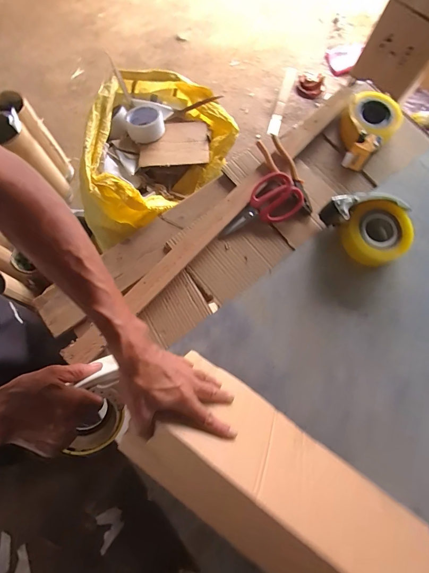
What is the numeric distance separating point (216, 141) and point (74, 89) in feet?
4.615

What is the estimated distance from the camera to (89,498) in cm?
111.6

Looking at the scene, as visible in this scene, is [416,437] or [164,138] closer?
[416,437]

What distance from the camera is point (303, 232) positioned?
0.651 meters

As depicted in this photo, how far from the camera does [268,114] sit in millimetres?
1641

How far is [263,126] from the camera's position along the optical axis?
65.19 inches

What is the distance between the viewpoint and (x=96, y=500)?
1.117 m

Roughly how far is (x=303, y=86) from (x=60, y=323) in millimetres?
1683

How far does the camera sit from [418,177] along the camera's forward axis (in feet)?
2.279

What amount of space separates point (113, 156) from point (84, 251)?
0.475 m

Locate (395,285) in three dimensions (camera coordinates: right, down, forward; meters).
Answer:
(0.360, -0.002, 0.628)

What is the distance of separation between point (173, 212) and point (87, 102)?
4.548 feet

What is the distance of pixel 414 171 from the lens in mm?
700

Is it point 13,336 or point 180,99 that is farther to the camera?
point 180,99

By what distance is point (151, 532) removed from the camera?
1.085 meters

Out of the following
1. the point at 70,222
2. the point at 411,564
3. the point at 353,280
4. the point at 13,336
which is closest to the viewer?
the point at 70,222

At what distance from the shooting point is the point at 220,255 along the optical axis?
64.0cm

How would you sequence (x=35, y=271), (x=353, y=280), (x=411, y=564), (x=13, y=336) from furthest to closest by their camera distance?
(x=35, y=271)
(x=353, y=280)
(x=13, y=336)
(x=411, y=564)

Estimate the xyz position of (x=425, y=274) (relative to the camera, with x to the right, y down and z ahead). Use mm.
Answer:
(416, -25, 625)

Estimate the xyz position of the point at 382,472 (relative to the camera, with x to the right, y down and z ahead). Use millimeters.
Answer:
(287, 318, 542)

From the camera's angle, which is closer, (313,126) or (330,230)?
(330,230)

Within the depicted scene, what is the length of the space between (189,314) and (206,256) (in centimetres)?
12.3

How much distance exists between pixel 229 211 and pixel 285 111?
1.278m
